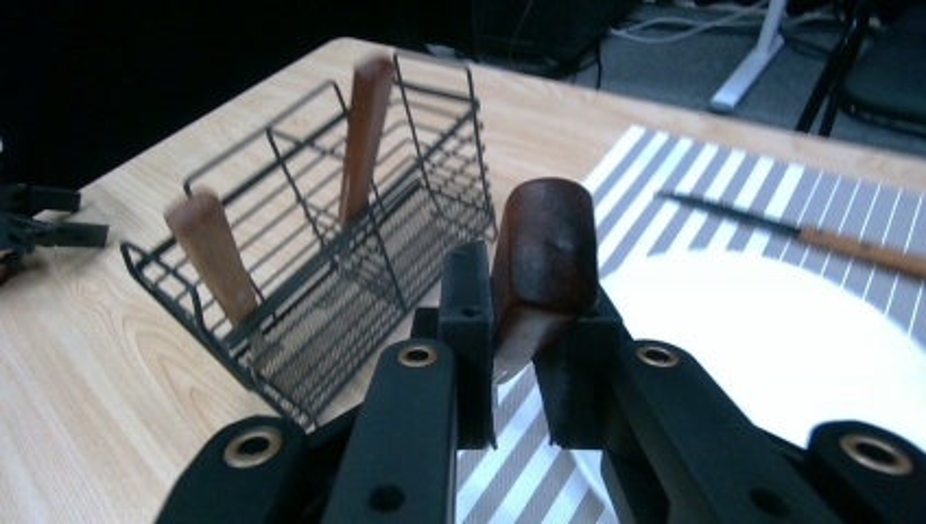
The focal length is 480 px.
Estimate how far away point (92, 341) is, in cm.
38.7
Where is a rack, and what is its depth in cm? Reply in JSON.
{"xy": [341, 278], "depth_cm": 38.6}
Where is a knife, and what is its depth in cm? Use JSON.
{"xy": [892, 258], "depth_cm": 31.0}
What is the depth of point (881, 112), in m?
0.71
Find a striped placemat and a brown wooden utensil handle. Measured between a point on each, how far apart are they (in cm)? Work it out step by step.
Striped placemat: pixel (523, 485), depth ≈ 26.1 cm
Brown wooden utensil handle: pixel (197, 221), depth ≈ 14.7 cm
Gap in the image plane ≈ 17.9 cm
Depth gap = 26.1 - 14.7 = 11.4 cm
Distance = √(gap in the image plane² + depth gap²) = √(17.9² + 11.4²) = 21.2 cm
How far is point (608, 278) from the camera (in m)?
0.33
